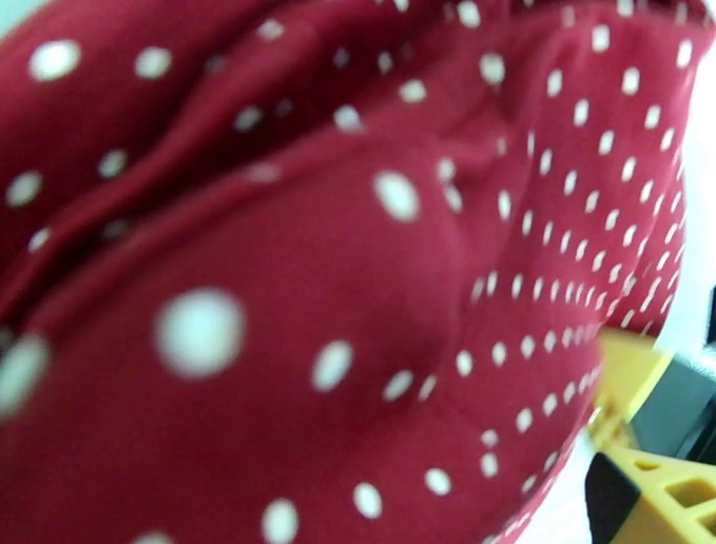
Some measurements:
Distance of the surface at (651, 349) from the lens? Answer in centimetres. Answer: About 15.1 cm from the camera.
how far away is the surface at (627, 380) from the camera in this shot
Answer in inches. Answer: 5.8 in or so.
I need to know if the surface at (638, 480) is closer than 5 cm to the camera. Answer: Nope.
